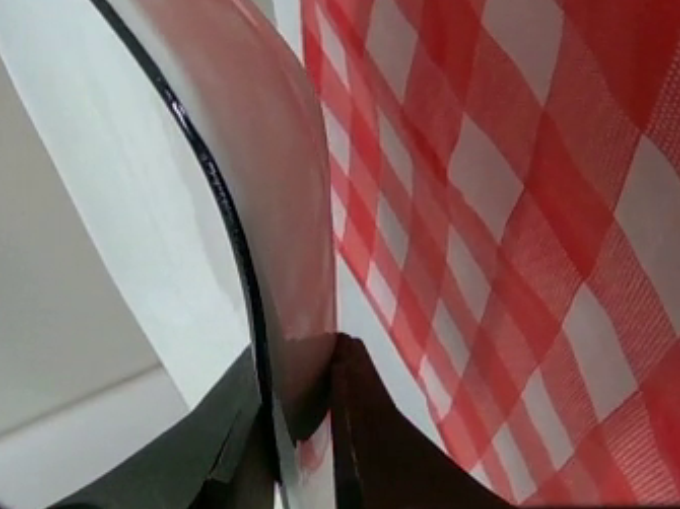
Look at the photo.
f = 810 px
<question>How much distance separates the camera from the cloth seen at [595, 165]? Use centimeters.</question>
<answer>16.0 cm.</answer>
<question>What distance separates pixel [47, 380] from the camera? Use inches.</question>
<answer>29.8 in.</answer>
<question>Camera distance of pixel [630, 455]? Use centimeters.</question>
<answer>19.3 cm.</answer>
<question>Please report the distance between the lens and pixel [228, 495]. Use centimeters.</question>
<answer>8.2 cm.</answer>
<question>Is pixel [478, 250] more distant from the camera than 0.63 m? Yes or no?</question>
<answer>No.</answer>
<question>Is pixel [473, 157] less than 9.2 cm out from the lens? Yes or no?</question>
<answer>No.</answer>
